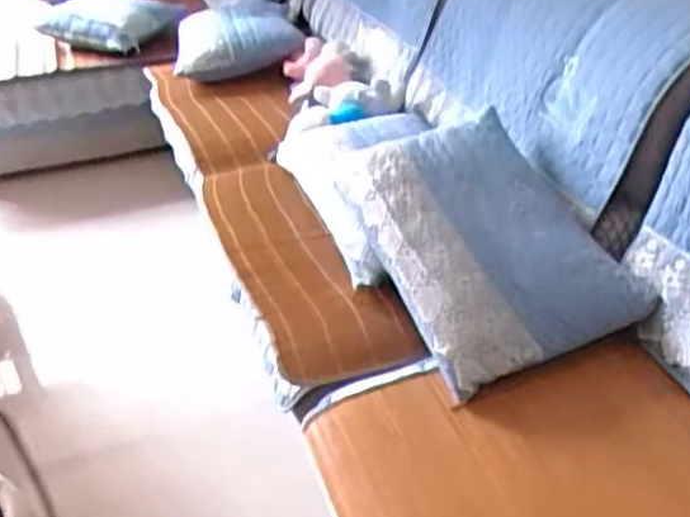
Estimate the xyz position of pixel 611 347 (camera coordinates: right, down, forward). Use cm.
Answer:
(47.9, 16.1, 139.9)

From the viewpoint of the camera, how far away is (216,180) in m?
2.10

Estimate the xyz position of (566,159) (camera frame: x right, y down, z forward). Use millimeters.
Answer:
(462, -208, 1637)

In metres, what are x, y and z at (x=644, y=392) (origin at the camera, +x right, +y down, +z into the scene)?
(0.507, 0.226, 1.315)

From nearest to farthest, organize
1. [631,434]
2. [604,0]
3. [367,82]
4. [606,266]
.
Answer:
[631,434] < [606,266] < [604,0] < [367,82]

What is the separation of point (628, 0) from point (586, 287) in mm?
579

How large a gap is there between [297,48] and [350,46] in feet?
0.59

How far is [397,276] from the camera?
4.678ft

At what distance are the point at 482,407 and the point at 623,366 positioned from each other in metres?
0.27

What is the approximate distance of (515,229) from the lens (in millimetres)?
1489

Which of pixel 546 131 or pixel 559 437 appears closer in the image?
pixel 559 437

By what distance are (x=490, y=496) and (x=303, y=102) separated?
1504mm

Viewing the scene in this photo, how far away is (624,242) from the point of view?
59.51 inches

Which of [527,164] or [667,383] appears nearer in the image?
[667,383]

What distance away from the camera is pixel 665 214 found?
1390mm

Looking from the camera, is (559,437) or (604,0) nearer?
(559,437)

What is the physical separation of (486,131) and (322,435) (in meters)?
0.79

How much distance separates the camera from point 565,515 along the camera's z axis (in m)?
1.16

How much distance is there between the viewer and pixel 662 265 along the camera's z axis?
53.64 inches

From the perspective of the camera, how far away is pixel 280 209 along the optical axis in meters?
1.90

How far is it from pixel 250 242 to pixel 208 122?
0.69 m

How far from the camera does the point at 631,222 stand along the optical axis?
1.50 metres

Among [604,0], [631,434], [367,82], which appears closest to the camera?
[631,434]
